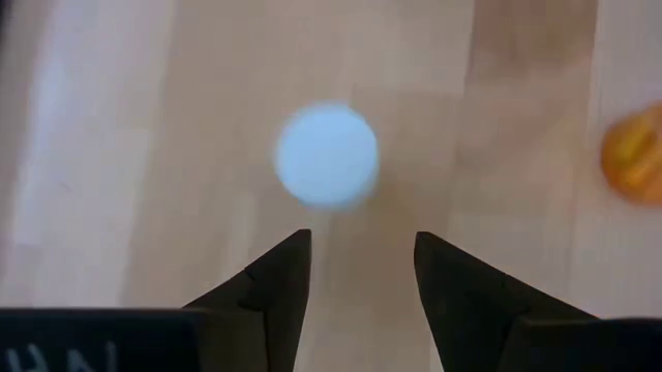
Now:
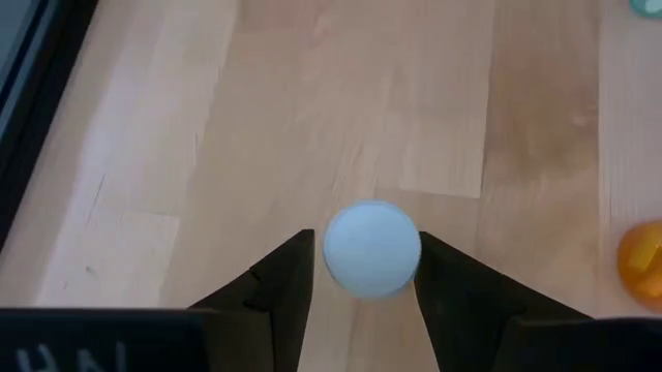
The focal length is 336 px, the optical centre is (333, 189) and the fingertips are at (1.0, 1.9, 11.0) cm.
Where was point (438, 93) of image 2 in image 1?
out of view
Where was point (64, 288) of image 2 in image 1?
[38, 208]
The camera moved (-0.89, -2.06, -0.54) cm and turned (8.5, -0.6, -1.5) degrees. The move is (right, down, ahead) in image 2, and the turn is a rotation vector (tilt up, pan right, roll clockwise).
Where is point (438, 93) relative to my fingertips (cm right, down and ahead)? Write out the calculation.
In image 1: out of view, so can't triangulate
Depth ~ 16.5 cm
Right of the camera = (x - centre x) * depth / focal length = (438 - 333) * 16.5 / 336 = 5.2 cm
Down from the camera = (y - centre y) * depth / focal length = (93 - 189) * 16.5 / 336 = -4.7 cm
Offset = (right, down, depth) - fingertips = (5.2, -4.7, 16.5) - (1.0, 1.9, 11.0) = (4.2, -6.6, 5.5) cm
Would closing now pinch that exact spot? no
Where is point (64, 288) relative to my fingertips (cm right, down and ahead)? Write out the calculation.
In image 1: (38, 208)
Lens distortion: small
Without the rotation = (38, 208) rotated by (-8.5, 0.6, 1.5) degrees = (38, 251)
Shift in y = 251 - 288 = -37 px
Pixels from centre = 251 - 189 = 62 px
Depth = (focal length * move down - pixels from centre * move ahead) / shift = (336 * (-2.06) - 62 * (-0.54)) / (-37) = (-692.16 - (-33.48)) / (-37) = -658.68 / (-37) = 17.8 cm
Right of the camera ~ -14.5 cm
Down from the camera ~ 5.3 cm
Offset = (right, down, depth) - fingertips = (-14.5, 5.3, 17.8) - (1.0, 1.9, 11.0) = (-15.5, 3.4, 6.8) cm
Would closing now pinch that exact spot? no
